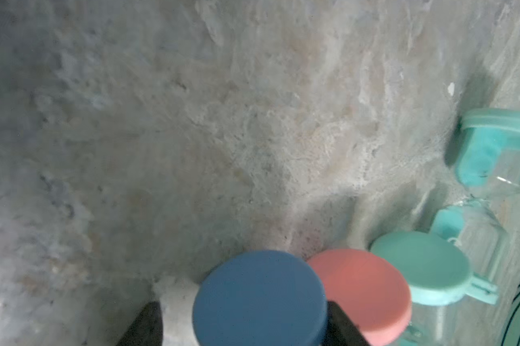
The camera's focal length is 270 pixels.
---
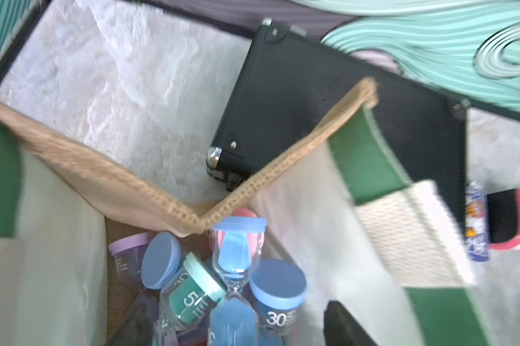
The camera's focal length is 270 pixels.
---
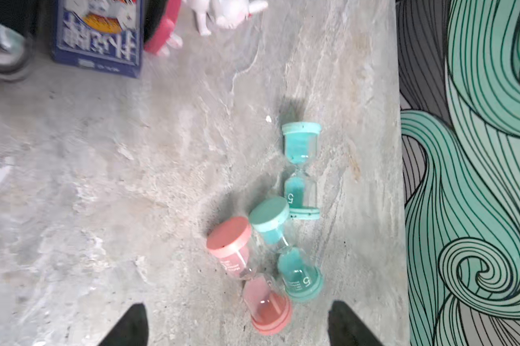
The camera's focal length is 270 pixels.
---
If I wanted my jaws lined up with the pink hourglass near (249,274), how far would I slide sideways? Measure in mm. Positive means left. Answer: -12
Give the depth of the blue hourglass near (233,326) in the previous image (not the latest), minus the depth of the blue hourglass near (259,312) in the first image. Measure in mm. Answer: 101
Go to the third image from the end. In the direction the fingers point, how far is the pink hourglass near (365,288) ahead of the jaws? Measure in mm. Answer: 15
